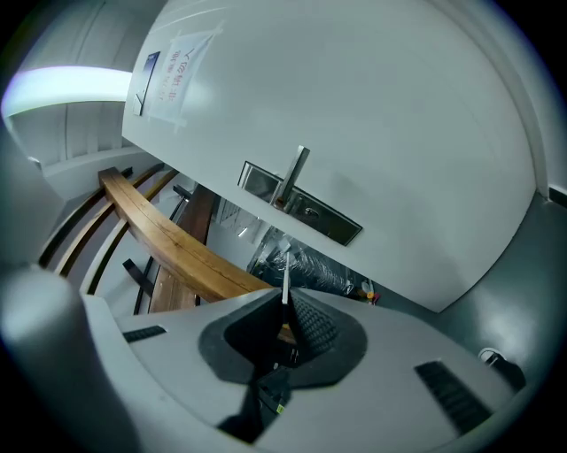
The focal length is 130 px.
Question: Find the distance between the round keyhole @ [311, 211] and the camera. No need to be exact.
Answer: About 0.32 m from the camera.

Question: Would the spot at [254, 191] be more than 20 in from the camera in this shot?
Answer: Nope.

